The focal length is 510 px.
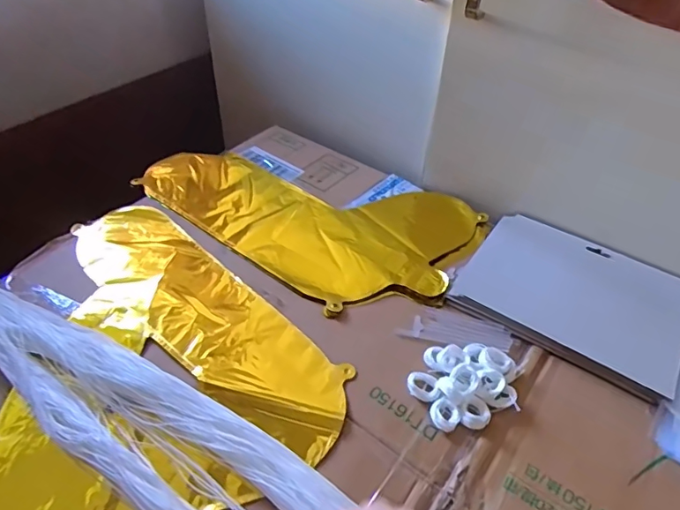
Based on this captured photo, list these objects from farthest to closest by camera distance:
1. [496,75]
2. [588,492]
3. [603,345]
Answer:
[496,75] → [603,345] → [588,492]

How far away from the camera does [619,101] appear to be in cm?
61.6

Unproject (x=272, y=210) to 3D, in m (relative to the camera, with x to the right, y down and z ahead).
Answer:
(-0.086, -0.057, 0.640)

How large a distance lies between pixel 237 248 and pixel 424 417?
0.281 meters

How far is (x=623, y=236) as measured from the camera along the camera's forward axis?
25.64 inches

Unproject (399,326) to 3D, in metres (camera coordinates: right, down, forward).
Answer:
(0.058, 0.070, 0.511)

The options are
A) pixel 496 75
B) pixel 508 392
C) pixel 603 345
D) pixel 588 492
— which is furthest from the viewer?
pixel 496 75

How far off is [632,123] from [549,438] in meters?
0.403

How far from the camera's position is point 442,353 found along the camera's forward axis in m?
0.476

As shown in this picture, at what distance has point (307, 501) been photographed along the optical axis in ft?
1.242

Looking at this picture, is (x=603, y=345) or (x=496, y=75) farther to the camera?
(x=496, y=75)

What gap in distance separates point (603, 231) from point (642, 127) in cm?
13.2

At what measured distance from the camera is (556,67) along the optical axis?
596mm

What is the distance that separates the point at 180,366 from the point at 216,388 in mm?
47

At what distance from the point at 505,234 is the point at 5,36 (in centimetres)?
78.6

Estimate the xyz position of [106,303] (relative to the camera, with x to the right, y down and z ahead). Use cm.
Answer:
(-24.2, 5.0, 52.1)

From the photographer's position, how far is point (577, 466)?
422 mm

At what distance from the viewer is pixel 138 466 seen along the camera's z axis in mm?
395

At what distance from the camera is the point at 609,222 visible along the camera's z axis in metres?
0.654

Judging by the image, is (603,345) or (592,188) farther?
(592,188)

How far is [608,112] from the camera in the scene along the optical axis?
620mm

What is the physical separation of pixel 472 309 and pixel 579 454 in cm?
15.7

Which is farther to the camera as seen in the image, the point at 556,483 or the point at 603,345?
the point at 603,345
